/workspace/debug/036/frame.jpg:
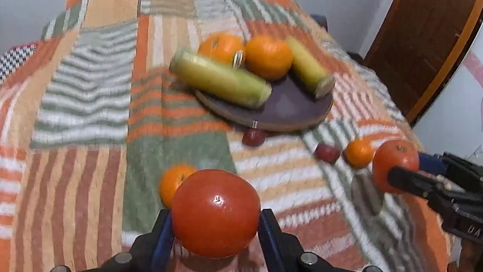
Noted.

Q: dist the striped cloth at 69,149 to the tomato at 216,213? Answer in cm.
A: About 18.9 centimetres.
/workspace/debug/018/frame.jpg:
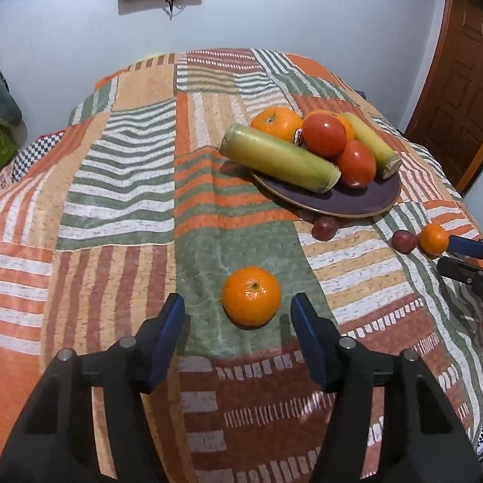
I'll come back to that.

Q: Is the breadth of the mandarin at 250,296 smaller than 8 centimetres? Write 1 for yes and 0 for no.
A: 1
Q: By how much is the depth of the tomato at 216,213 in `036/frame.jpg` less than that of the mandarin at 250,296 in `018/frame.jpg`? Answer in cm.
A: 3.1 centimetres.
